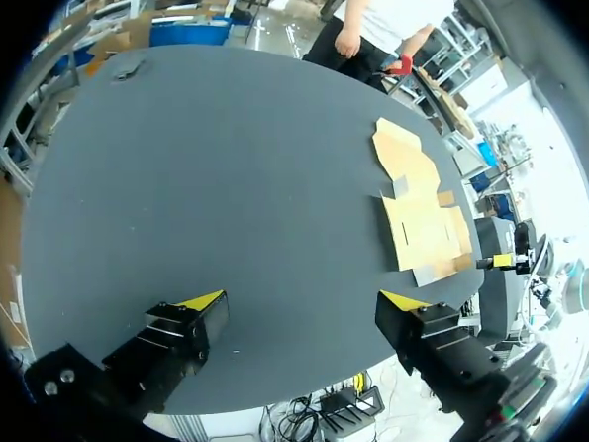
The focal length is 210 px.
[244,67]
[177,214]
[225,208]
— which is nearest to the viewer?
[177,214]

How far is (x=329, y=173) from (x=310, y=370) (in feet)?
0.962

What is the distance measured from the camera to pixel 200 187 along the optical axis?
0.244 meters

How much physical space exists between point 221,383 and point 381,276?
0.907 feet

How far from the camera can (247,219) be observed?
25.6 cm

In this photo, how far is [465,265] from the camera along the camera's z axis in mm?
377

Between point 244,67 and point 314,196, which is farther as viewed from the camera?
point 244,67

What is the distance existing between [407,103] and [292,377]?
3643 mm

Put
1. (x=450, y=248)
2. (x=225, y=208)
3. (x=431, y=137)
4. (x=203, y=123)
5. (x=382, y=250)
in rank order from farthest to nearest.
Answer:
(x=431, y=137)
(x=450, y=248)
(x=382, y=250)
(x=203, y=123)
(x=225, y=208)

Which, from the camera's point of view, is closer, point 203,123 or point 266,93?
point 203,123

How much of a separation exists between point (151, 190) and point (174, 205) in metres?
0.040

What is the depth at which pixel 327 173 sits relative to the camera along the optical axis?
1.087 ft

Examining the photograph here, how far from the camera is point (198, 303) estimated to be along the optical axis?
84mm

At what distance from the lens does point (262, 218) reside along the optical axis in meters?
0.264

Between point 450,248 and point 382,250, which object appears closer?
point 382,250

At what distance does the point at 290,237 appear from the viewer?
0.270m

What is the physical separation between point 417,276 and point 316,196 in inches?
9.65

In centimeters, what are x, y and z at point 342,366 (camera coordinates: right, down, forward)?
(6.4, 20.0, 23.2)

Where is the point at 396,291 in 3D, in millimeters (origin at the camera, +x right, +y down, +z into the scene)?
(171, 120, 308)

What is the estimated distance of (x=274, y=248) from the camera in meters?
0.256

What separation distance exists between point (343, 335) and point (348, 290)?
6.4 cm

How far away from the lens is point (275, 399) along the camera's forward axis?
0.612 ft

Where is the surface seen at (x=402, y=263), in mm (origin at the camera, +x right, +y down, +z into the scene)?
(192, 75, 333)
